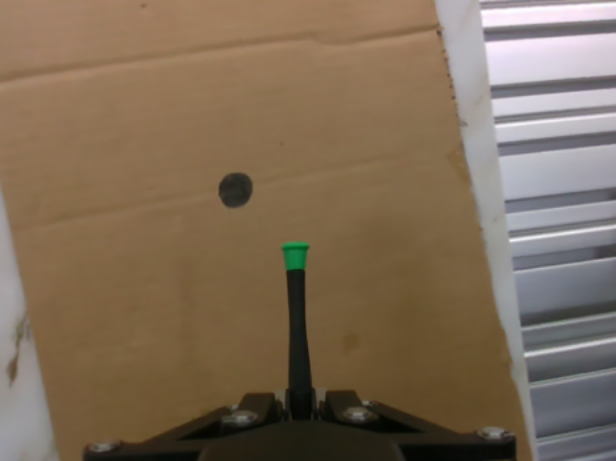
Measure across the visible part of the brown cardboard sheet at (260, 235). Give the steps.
Physical span ≈ 28.6 cm
Opposite edges: (25, 286), (468, 191)
Apparent span = sqrt((468 - 25)^2 + (286 - 191)^2) = 453 px
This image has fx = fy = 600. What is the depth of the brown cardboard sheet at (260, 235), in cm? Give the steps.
Distance = focal length * physical span / apparent span = 600 * 28.6 / 453 = 37.9 cm
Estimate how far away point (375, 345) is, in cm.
39.2
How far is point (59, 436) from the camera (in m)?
0.361
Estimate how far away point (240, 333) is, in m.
0.377
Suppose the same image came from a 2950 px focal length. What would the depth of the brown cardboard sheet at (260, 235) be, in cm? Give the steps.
Distance = focal length * physical span / apparent span = 2950 * 28.6 / 453 = 186.2 cm
